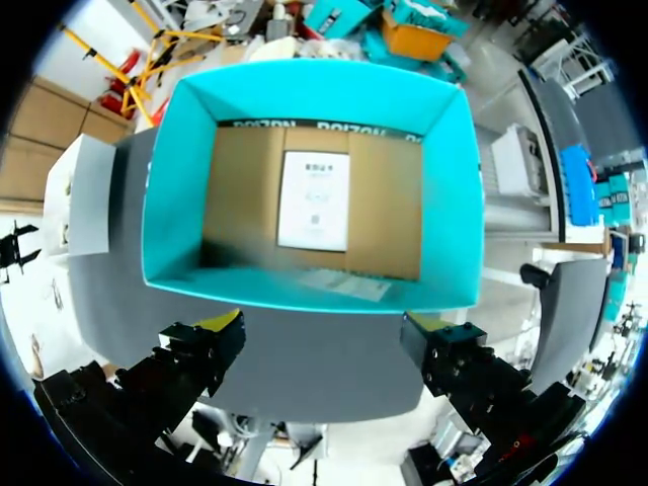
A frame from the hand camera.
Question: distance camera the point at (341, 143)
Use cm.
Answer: It's about 34.2 centimetres away.

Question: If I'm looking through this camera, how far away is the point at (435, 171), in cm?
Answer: 29.2 centimetres, roughly.

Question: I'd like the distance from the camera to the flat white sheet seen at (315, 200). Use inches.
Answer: Around 13.5 inches.

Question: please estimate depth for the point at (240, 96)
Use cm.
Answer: 25.4 centimetres or so.

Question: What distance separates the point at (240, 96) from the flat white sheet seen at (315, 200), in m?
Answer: My estimate is 0.210 metres.

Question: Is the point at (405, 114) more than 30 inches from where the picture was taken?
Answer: No

